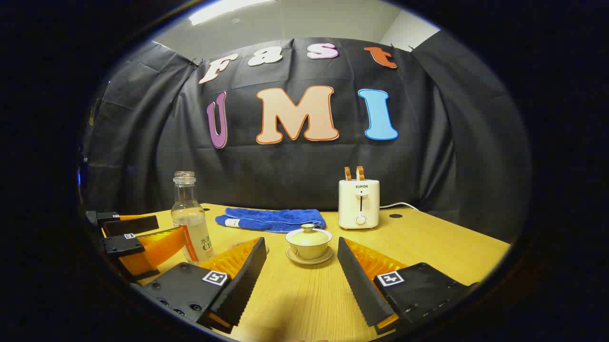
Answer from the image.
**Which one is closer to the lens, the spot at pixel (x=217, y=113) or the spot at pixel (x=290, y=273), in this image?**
spot at pixel (x=290, y=273)

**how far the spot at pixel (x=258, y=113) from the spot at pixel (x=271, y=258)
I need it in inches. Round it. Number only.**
27

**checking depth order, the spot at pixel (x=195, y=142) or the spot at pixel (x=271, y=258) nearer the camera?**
spot at pixel (x=271, y=258)

